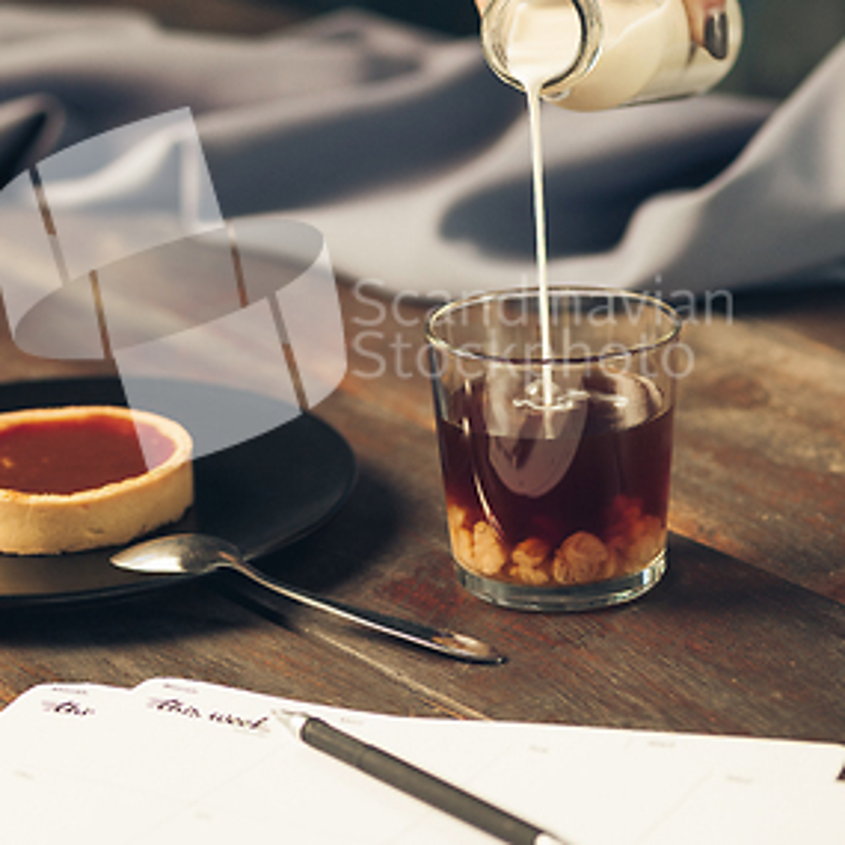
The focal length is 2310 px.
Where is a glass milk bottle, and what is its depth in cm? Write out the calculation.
Pixel: (600, 31)
Edge pixels: (484, 19), (739, 42)
Span in the image = sqrt((739 - 484)**2 + (42 - 19)**2) = 256 px
Real span ~ 9.2 cm
Depth = focal length * real span / span in the image = 2310 * 9.2 / 256 = 83.0 cm
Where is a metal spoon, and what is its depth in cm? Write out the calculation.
Pixel: (232, 558)
Edge pixels: (123, 549), (502, 659)
Span in the image = sqrt((502 - 123)**2 + (659 - 549)**2) = 395 px
Real span ~ 12.7 cm
Depth = focal length * real span / span in the image = 2310 * 12.7 / 395 = 74.3 cm
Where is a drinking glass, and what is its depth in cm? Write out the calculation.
Pixel: (555, 443)
Edge pixels: (552, 292), (561, 609)
Span in the image = sqrt((561 - 552)**2 + (609 - 292)**2) = 317 px
Real span ~ 10.1 cm
Depth = focal length * real span / span in the image = 2310 * 10.1 / 317 = 73.6 cm
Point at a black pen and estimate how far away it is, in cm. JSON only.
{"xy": [431, 790], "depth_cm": 62.8}
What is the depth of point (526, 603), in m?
0.73
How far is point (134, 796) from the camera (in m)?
0.64
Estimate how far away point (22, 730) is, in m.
0.67
